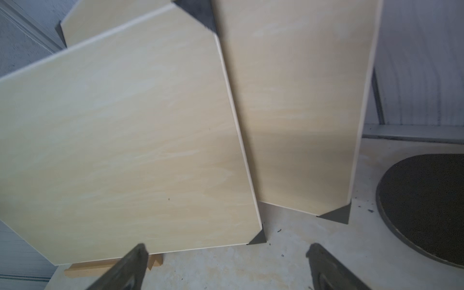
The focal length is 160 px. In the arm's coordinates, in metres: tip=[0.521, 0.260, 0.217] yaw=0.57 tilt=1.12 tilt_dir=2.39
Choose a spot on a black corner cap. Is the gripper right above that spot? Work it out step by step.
Black corner cap: at (339, 215)
Where the gripper would land: (290, 262)
Error right in the picture ≈ 0.073 m
Error up in the picture ≈ 0.038 m
Picture right, in the arm's axes = (cos(yaw), sin(yaw)) = (cos(0.57), sin(0.57)) = (0.842, 0.540)
Picture up, in the arm's axes = (-sin(yaw), cos(yaw)) = (-0.540, 0.842)
Move = error right × picture right + error up × picture up = 0.073 × (0.842, 0.540) + 0.038 × (-0.540, 0.842) = (0.041, 0.071) m
Target = tip + move = (0.521, 0.260) + (0.041, 0.071) = (0.562, 0.331) m
Distance to move = √(0.041² + 0.071²) = 0.082 m
Lined up (within 0.02 m)? 0.082 ≥ 0.02, so no
